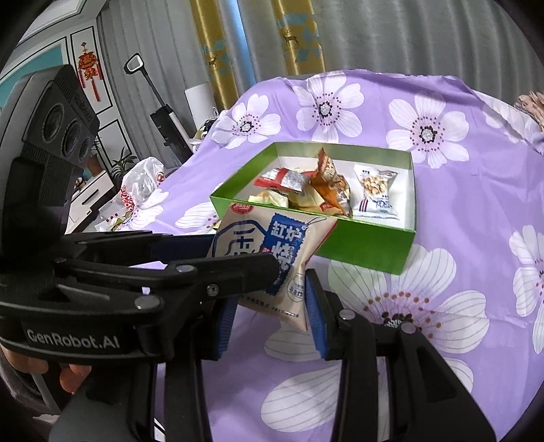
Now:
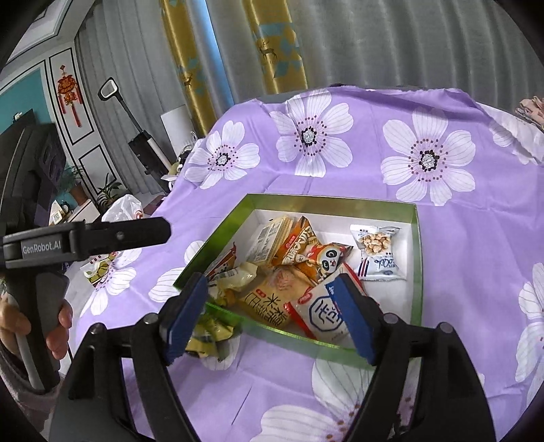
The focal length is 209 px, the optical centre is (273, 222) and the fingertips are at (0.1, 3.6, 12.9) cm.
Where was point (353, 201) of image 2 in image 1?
[358, 147]
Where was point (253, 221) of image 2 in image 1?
[274, 166]
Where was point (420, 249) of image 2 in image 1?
[413, 189]
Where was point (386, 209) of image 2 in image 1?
[385, 155]
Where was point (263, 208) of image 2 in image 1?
[286, 155]
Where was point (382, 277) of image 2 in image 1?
[378, 215]
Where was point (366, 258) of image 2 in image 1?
[365, 197]
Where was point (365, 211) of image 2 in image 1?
[368, 156]
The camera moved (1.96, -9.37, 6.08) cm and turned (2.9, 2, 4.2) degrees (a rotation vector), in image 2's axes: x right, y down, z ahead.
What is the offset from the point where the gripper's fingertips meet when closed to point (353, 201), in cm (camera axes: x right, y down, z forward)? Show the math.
In image 1: (358, 147)
Lens distortion: too large to triangulate
Depth by eye ≈ 27.6 cm
Right of the camera ≈ 11.1 cm
Down from the camera ≈ -2.9 cm
Offset = (right, down, depth) − fingertips = (11.1, -2.9, 27.6) − (0.1, 3.6, 12.9) = (11.0, -6.5, 14.7) cm
If I closed now, would that point be between the fingertips? no
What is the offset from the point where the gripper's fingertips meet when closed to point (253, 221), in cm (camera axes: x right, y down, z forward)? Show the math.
In image 1: (274, 166)
Lens distortion: small
Corrected for the turn = (274, 166) rotated by (-2.9, -2, -4.2) degrees = (263, 177)
Shift in y = 177 − 221 = -44 px
Pixels from centre = 177 − 222 = -45 px
Depth = (focal length × move down − pixels from centre × move ahead) ÷ shift = (209 × (-9.37) − (-45) × 6.08) ÷ (-44) = (-1958.33 − (-273.6)) ÷ (-44) = -1684.73 ÷ (-44) = 38.3 cm
Right of the camera = (x − centre x) × depth ÷ focal length = (253 − 273) × 38.3 ÷ 209 = -3.7 cm
Down from the camera = (y − centre y) × depth ÷ focal length = (221 − 222) × 38.3 ÷ 209 = -0.2 cm
Offset = (right, down, depth) − fingertips = (-3.7, -0.2, 38.3) − (0.1, 3.6, 12.9) = (-3.8, -3.8, 25.4) cm
If I closed now, would that point be between the fingertips? no
